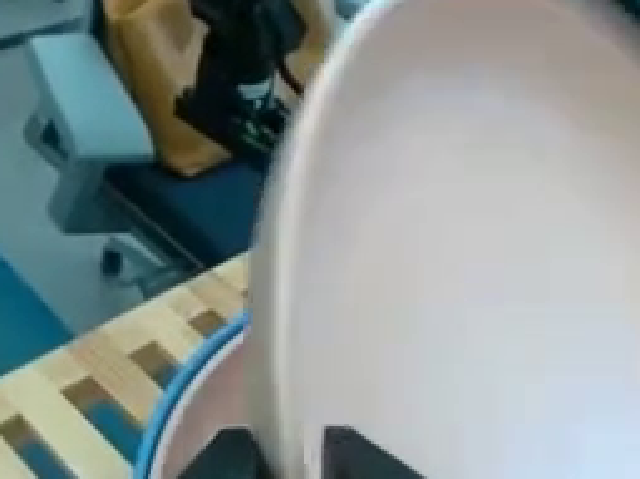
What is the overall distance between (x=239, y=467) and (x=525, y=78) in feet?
0.404

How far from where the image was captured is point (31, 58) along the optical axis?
102.4 centimetres

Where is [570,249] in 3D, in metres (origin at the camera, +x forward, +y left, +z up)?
(0.190, -0.055, -0.003)

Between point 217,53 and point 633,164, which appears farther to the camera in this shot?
point 217,53

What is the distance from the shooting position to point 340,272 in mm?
139

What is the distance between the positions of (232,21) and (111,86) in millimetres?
420

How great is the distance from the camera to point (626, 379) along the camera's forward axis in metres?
0.196

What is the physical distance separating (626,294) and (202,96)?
1.750ft

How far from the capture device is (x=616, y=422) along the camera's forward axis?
7.50 inches

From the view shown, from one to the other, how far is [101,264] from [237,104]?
3.178 feet

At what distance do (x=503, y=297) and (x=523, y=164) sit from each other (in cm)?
3.0

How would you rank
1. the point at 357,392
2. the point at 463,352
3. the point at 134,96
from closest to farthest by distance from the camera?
the point at 357,392
the point at 463,352
the point at 134,96

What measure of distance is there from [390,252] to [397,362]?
0.065 ft

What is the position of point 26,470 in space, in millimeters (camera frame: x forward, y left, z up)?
(222, 85, -67)

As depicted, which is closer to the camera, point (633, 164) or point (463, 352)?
point (463, 352)

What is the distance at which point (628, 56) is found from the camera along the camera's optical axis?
19.6 cm

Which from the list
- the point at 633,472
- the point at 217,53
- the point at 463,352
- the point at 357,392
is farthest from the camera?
the point at 217,53

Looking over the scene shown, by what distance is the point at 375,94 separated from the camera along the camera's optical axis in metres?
0.148

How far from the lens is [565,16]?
0.185 meters

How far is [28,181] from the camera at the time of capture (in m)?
1.761

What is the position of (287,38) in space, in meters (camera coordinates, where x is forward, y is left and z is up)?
(0.648, 0.028, 0.154)

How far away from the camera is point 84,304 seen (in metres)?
1.502
